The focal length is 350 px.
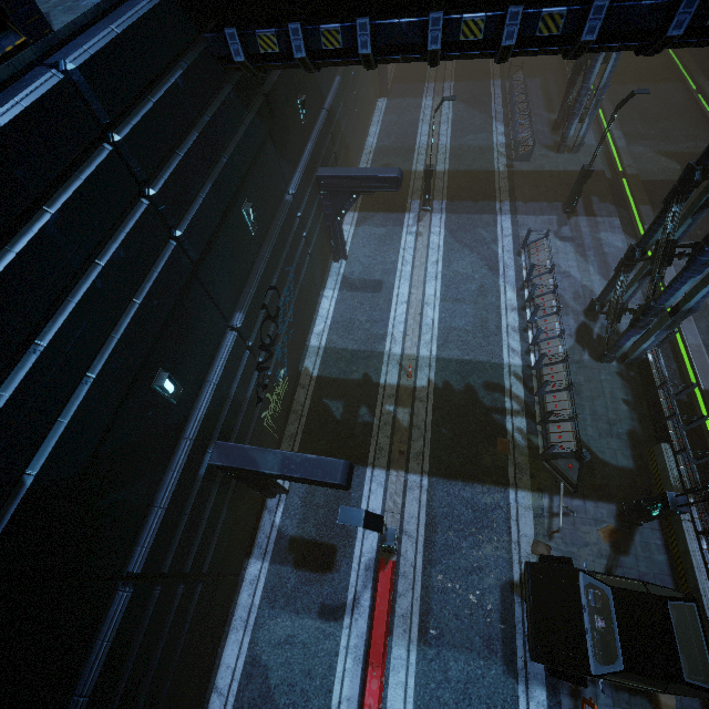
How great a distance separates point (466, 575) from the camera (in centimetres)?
1123

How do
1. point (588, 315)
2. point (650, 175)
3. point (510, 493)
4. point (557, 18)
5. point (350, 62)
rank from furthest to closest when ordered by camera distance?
1. point (650, 175)
2. point (588, 315)
3. point (510, 493)
4. point (350, 62)
5. point (557, 18)

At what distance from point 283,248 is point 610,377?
1362 centimetres

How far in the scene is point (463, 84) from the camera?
27828mm

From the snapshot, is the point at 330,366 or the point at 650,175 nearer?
the point at 330,366

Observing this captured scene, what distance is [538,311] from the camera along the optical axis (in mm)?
15641

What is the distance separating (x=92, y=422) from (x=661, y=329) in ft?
53.4

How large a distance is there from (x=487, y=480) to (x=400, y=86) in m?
30.7

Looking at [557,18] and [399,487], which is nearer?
[557,18]

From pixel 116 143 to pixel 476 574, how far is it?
14007 mm

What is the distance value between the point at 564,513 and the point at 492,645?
4609 millimetres

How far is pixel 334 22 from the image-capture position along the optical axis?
22.3 ft

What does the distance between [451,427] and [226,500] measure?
8364 millimetres

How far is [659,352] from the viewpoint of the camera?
1441 centimetres

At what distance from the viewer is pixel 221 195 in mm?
8438

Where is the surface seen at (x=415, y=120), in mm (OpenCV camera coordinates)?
(4477, -17060, 25812)

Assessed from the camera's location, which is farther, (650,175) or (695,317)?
(650,175)

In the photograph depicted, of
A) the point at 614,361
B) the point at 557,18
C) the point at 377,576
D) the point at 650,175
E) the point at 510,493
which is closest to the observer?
the point at 557,18

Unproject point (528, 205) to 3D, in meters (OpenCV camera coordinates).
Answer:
(9.76, -8.33, 19.83)

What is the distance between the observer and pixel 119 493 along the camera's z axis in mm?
6535

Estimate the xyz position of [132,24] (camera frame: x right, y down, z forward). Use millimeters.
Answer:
(-3544, -5259, 5656)

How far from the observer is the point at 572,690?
31.6 ft

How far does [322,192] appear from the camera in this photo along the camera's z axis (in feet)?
50.9
